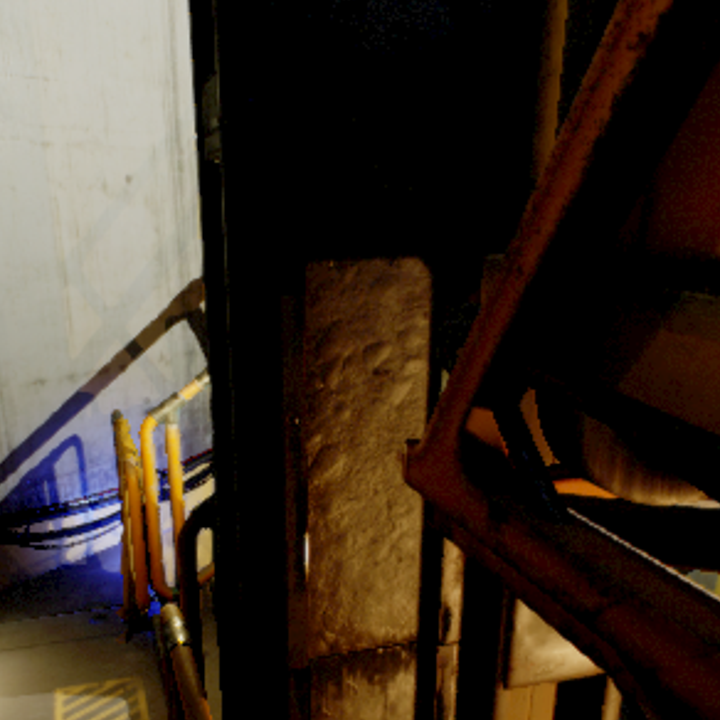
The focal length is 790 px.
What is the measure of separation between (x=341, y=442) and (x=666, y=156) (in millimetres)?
1218

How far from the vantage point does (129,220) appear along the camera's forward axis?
6639 mm

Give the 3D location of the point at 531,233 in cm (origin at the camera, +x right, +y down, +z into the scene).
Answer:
(25, -18, 128)

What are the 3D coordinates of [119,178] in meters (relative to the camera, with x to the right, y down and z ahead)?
(-1.96, -1.40, 6.53)

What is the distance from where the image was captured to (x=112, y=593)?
5785 millimetres

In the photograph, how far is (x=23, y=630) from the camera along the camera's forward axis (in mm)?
5189

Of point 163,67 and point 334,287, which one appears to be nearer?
point 334,287

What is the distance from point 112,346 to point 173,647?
4.34m

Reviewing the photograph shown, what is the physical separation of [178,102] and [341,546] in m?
5.60

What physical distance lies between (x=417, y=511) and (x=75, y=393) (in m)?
4.67

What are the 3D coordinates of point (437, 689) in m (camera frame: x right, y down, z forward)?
(0.25, 1.06, 2.43)

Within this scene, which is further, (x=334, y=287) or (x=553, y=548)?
(x=334, y=287)

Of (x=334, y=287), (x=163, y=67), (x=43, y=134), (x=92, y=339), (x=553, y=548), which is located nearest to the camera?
(x=553, y=548)

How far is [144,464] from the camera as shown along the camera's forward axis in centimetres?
462

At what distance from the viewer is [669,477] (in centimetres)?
149

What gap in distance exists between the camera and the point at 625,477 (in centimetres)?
145

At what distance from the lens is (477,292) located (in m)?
2.23

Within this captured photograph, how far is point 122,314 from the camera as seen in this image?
6.64 meters

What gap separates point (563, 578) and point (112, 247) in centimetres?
593

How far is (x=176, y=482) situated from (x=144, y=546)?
52cm

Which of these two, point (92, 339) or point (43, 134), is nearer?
point (43, 134)

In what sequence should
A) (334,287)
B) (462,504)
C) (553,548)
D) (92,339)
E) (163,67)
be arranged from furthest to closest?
(163,67), (92,339), (334,287), (462,504), (553,548)

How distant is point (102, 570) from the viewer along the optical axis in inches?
243
